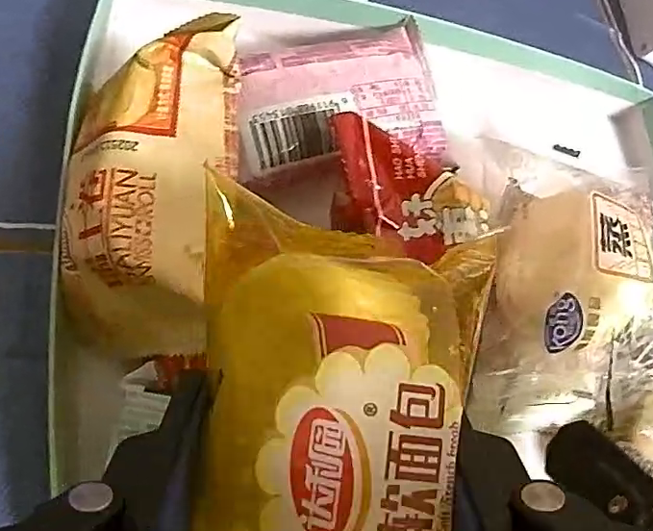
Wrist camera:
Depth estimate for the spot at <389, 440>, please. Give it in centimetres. Approximately 9.2 cm.
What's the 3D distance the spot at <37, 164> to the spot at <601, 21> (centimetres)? Roughly 35.2 cm in a straight line.
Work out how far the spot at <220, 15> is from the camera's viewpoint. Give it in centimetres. About 15.7 cm from the camera.
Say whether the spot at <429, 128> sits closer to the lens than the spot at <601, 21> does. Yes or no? Yes
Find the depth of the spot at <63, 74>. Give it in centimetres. Around 19.6 cm.
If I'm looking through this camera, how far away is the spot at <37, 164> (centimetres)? Roughly 18.3 cm.
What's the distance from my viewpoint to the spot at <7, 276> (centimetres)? 17.0 cm from the camera.
